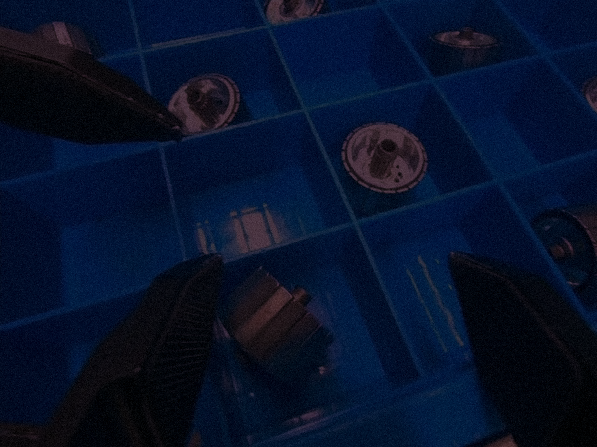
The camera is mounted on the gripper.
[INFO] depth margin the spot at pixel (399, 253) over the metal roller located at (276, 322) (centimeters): 4.1
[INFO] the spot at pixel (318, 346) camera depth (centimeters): 11.8
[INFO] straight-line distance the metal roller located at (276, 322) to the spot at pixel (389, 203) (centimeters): 7.0
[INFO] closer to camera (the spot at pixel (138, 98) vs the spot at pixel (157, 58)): spot at pixel (138, 98)
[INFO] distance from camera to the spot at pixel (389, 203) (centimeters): 15.2
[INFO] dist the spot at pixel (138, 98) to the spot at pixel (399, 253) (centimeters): 11.4
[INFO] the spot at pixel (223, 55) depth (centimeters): 16.8
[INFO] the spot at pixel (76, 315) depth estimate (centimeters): 11.4
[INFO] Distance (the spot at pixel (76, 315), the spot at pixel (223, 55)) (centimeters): 12.4
